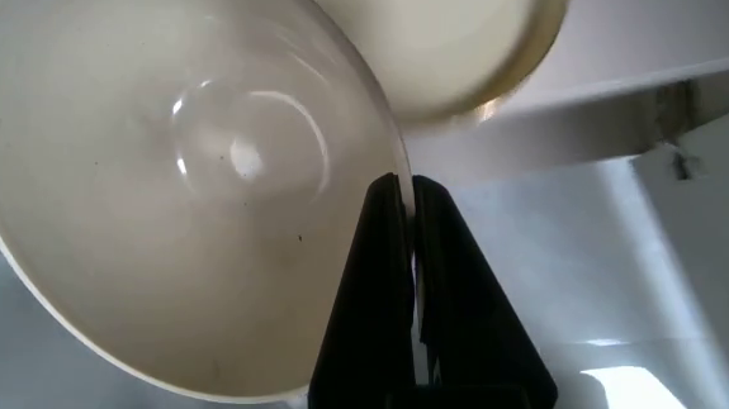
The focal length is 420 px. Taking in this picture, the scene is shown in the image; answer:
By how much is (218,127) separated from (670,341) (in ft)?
2.054

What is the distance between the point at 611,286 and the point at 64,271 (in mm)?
617

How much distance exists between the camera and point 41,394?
57.5 centimetres

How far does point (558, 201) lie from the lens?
1.939 feet

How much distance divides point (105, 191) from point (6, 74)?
55 millimetres

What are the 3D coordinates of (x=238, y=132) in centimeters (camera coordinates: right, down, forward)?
(-5.5, -3.2, 18.2)

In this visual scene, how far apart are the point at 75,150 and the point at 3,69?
3.7 cm

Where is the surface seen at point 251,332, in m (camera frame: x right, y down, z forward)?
(-0.046, 0.052, 0.171)

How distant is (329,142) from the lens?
0.169 meters

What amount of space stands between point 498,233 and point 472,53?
1.503 ft

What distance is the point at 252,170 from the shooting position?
0.609 feet

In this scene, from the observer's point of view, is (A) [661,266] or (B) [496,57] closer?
(B) [496,57]

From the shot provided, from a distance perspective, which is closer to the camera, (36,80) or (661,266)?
(36,80)

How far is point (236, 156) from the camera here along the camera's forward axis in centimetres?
18.6

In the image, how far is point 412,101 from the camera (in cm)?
21.0

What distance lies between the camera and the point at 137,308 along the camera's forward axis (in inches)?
6.95

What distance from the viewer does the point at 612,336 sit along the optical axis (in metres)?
0.559

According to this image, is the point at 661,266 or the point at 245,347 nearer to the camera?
the point at 245,347

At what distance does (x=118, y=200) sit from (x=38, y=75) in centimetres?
5.7

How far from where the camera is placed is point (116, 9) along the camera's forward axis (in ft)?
0.494

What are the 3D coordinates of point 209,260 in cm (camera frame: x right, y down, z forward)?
(-7.1, 2.5, 19.0)
